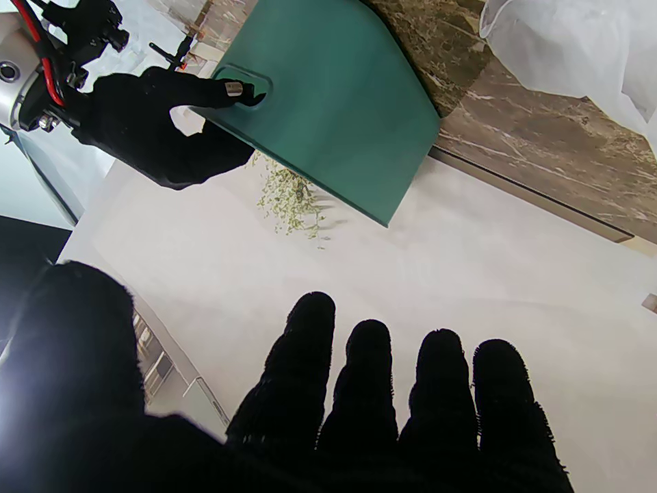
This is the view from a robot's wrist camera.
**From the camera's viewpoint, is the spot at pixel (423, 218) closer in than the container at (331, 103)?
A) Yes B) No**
B

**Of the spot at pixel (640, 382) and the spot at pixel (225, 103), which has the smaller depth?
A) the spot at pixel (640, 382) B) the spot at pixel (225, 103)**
B

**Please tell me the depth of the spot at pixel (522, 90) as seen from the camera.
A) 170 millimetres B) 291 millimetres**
B

